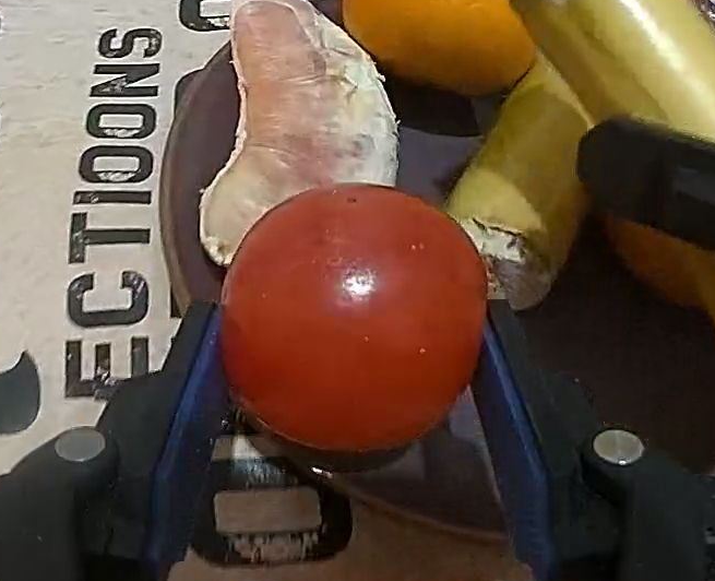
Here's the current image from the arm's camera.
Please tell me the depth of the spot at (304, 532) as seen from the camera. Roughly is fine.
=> Somewhere near 0.16 metres.
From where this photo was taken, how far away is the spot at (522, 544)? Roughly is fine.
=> The depth is 0.08 metres.
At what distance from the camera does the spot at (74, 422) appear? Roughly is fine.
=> About 0.16 metres.
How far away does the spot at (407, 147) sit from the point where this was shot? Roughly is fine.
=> About 0.20 metres.
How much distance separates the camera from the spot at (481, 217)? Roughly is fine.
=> I'd estimate 0.16 metres.
